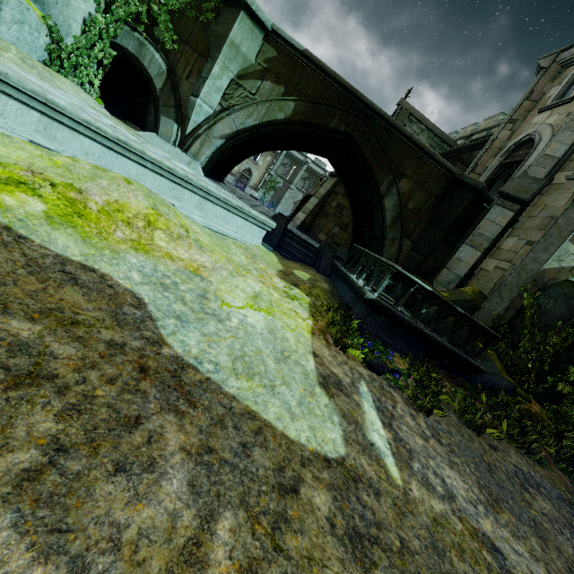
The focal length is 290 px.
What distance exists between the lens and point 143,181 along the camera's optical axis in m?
6.25

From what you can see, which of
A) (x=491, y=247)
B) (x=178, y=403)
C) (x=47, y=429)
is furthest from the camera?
(x=491, y=247)

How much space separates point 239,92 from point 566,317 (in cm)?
1214

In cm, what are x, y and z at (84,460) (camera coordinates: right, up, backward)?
(-122, -105, -174)

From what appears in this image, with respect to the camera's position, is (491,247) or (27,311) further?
(491,247)

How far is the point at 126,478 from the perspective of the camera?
5.78ft

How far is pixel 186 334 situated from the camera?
3408mm

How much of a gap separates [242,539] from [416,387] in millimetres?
5269

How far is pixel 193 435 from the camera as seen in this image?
2334 millimetres

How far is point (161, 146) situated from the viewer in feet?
30.5

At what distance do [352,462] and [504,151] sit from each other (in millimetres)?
15555

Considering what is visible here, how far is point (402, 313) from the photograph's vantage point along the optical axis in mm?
7574

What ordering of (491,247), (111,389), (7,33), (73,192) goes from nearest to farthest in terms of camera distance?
(111,389) → (73,192) → (7,33) → (491,247)

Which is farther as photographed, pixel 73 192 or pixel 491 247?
pixel 491 247

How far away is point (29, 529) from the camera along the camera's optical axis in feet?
4.40

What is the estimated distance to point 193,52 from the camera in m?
8.95

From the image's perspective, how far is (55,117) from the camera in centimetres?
475

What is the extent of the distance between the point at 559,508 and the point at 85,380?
7.65m

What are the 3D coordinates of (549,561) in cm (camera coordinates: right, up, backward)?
(343, -359, -375)

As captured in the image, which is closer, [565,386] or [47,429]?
[47,429]

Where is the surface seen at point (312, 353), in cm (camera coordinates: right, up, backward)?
(44, -115, -496)

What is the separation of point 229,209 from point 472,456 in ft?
25.0

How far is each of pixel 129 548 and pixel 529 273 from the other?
11.0 metres
